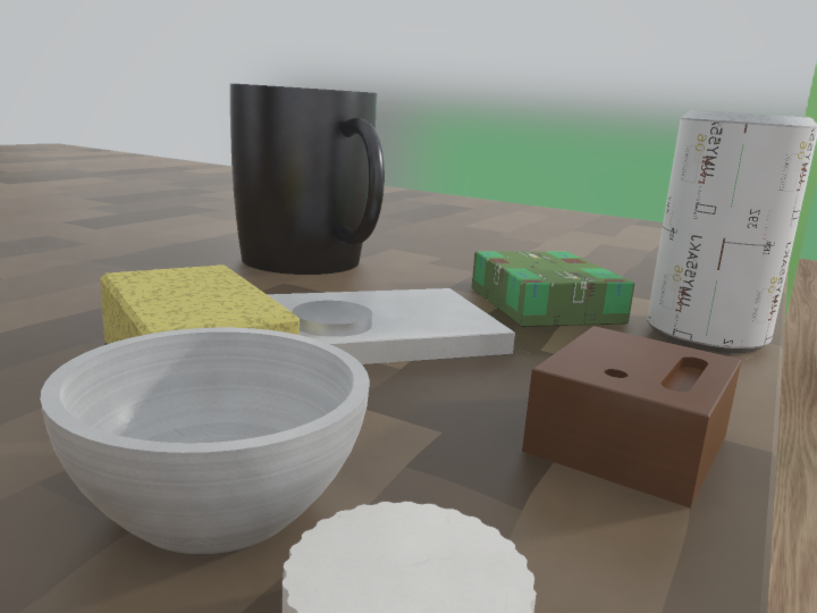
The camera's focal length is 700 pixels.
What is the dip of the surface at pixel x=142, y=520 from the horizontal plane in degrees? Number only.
62

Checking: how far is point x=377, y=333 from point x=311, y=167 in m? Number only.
0.161

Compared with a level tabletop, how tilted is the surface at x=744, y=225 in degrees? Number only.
90

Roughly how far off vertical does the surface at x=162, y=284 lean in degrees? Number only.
90

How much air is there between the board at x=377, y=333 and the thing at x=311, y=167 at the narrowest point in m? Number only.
0.057

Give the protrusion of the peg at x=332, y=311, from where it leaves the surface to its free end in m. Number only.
0.006

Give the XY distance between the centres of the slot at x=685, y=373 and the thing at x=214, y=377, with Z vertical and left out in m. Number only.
0.161

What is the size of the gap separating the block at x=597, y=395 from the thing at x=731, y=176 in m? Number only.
0.101

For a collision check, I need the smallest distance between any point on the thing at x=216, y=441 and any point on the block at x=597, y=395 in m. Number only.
0.064

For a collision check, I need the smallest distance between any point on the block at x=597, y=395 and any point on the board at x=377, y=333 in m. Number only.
0.054

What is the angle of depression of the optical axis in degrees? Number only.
17

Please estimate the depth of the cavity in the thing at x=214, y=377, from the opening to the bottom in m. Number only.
0.035

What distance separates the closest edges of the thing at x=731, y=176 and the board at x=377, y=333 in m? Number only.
0.095

